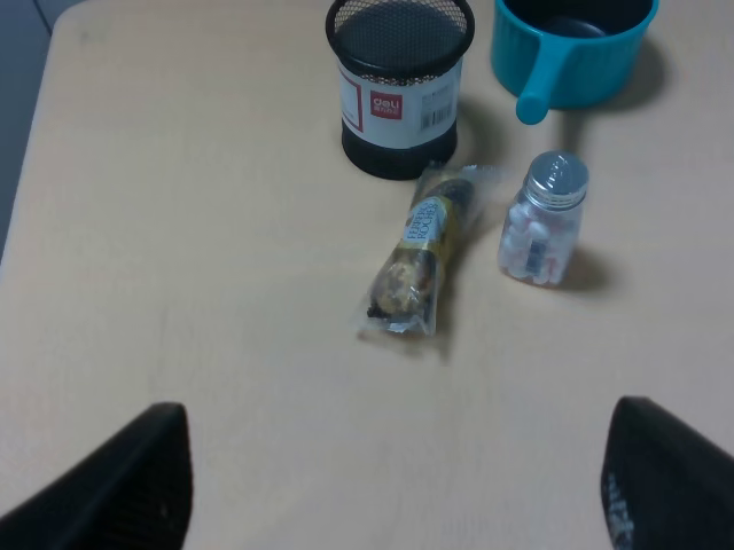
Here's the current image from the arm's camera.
**In the horizontal range covered by the cup and the candy packet at (450, 199), is the cup at the right or left end?**
right

**If the photo were cut vertically halfway between the cup and the candy packet at (450, 199), would the candy packet at (450, 199) be on the left or right piece?**
left

